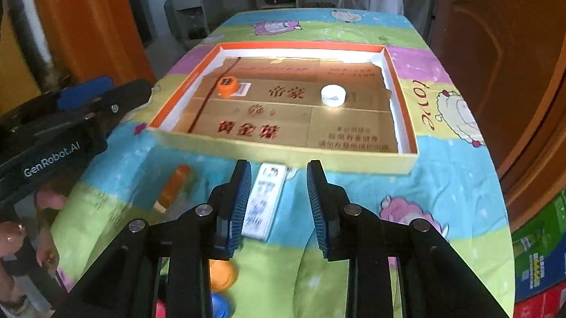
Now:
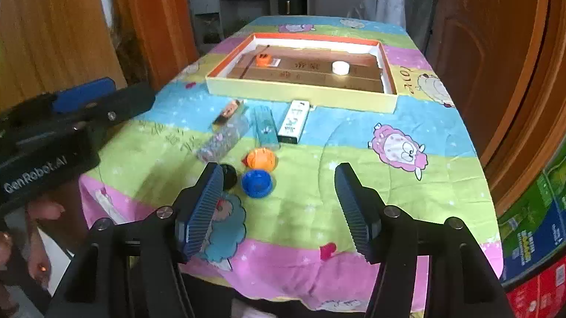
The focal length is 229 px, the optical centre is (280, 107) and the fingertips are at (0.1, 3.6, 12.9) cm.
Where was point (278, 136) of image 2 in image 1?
[238, 234]
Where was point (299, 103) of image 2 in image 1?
[270, 170]
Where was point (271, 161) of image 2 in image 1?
[227, 274]
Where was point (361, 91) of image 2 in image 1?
[364, 153]
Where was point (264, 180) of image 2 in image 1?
[217, 304]
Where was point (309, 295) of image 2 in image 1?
out of view
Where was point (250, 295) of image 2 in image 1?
out of view
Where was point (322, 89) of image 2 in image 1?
[305, 152]
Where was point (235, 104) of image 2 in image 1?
[181, 174]
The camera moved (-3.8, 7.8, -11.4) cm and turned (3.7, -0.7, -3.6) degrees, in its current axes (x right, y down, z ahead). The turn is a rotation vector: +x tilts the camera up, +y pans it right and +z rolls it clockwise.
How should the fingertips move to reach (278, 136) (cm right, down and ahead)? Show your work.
In image 1: (238, 234)
Lens distortion: too large to triangulate
Estimated depth ≈ 27.4 cm
Right of the camera = (x − centre x) × depth ÷ focal length = (278 − 280) × 27.4 ÷ 229 = -0.2 cm
Down from the camera = (y − centre y) × depth ÷ focal length = (136 − 107) × 27.4 ÷ 229 = 3.5 cm
Offset = (right, down, depth) − fingertips = (-0.2, 3.5, 27.4) − (0.1, 3.6, 12.9) = (-0.3, -0.1, 14.5) cm
Between the fingers? no
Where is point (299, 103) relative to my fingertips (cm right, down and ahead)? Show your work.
In image 1: (270, 170)
Lens distortion: small
Without the rotation = (270, 170) rotated by (-3.7, 0.7, 3.6) degrees = (268, 185)
Shift in y = 185 − 103 = 82 px
Pixels from centre = 185 − 107 = 78 px
Depth = (focal length × move down − pixels from centre × move ahead) ÷ shift = (229 × 7.8 − 78 × (-11.4)) ÷ 82 = (1786.2 − (-889.2)) ÷ 82 = 2675.4 ÷ 82 = 32.6 cm
Right of the camera = (x − centre x) × depth ÷ focal length = (299 − 280) × 32.6 ÷ 229 = 2.7 cm
Down from the camera = (y − centre y) × depth ÷ focal length = (103 − 107) × 32.6 ÷ 229 = -0.6 cm
Offset = (right, down, depth) − fingertips = (2.7, -0.6, 32.6) − (0.1, 3.6, 12.9) = (2.6, -4.2, 19.7) cm
Between the fingers? no
